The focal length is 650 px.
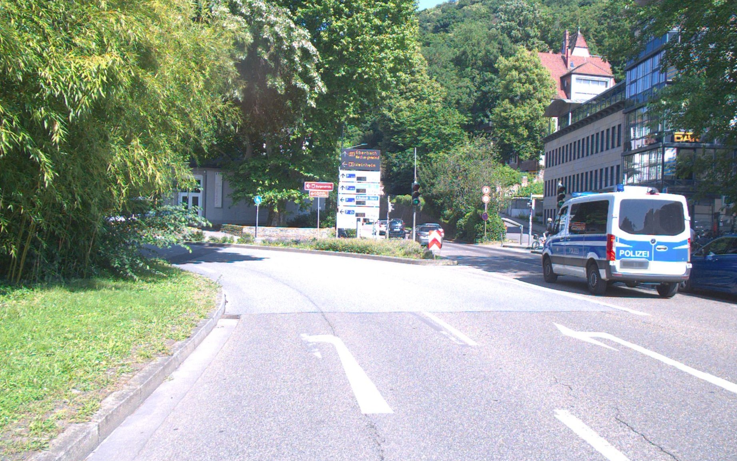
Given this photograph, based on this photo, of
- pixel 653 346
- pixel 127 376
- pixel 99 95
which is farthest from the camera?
pixel 99 95

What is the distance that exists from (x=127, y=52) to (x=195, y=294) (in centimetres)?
423

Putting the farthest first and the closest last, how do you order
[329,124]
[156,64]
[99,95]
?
[329,124] → [156,64] → [99,95]

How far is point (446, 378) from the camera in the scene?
6.43 m

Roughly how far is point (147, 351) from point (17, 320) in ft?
7.90

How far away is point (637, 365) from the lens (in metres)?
7.03

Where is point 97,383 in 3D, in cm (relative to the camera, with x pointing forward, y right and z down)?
(543, -227, 122)

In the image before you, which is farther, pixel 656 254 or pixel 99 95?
pixel 656 254

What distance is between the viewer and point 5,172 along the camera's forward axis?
9.70m

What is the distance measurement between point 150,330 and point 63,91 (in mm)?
3783

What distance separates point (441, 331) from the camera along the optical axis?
929 cm

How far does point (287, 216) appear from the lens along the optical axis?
198 ft

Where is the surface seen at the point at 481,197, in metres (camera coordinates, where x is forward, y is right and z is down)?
(48.63, 8.55, -2.39)

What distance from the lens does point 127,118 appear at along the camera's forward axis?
505 inches

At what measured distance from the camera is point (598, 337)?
8859 millimetres

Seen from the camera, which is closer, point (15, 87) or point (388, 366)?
point (388, 366)

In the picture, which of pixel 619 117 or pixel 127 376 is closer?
pixel 127 376

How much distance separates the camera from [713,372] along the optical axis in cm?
676

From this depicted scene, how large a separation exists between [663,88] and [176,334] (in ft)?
46.7

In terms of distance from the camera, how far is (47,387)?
16.8ft

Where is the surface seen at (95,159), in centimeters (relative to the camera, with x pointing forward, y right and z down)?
(1148, -485, -121)

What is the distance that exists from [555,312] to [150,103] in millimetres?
9424

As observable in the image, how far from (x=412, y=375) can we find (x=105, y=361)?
9.70ft
